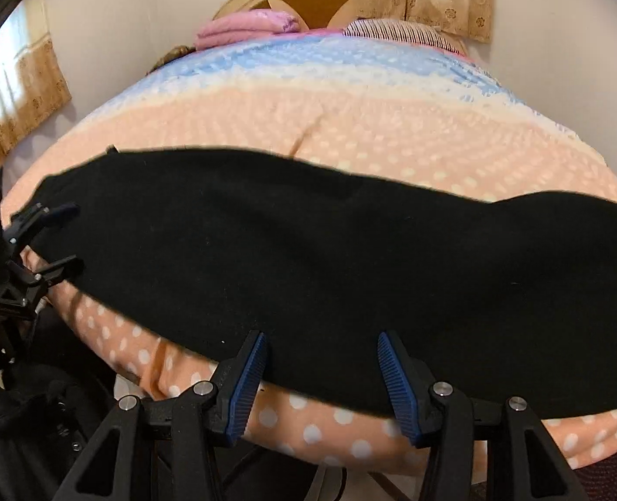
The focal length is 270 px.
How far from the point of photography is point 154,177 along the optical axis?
218 millimetres

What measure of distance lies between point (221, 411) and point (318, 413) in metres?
0.063

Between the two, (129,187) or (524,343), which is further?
(129,187)

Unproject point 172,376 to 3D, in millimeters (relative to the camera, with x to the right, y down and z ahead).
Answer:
(-82, 73, 132)

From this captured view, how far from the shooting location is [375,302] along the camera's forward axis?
0.125 m

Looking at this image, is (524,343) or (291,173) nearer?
(524,343)

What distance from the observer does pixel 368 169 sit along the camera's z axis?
0.195m

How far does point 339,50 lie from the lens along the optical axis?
0.694 metres

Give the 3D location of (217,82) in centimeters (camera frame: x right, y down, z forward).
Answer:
(-21.3, -39.2, 50.8)

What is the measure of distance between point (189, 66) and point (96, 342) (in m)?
1.110

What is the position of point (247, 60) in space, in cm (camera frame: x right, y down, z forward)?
(-19.4, -59.3, 66.5)

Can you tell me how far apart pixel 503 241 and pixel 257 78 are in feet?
1.813

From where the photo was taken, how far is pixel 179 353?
0.137 metres

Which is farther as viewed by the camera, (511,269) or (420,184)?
(420,184)

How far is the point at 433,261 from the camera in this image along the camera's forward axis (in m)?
0.125

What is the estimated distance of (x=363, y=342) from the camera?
0.117 metres

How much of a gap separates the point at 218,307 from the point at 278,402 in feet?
0.198

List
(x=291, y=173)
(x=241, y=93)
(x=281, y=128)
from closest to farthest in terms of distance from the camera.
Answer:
(x=291, y=173), (x=281, y=128), (x=241, y=93)

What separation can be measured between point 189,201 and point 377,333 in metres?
0.161

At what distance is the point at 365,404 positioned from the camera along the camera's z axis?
0.347 ft

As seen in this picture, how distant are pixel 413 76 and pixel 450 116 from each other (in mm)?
271

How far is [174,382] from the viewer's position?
13.0cm

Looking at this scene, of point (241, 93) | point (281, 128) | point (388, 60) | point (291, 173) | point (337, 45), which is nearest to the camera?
point (291, 173)
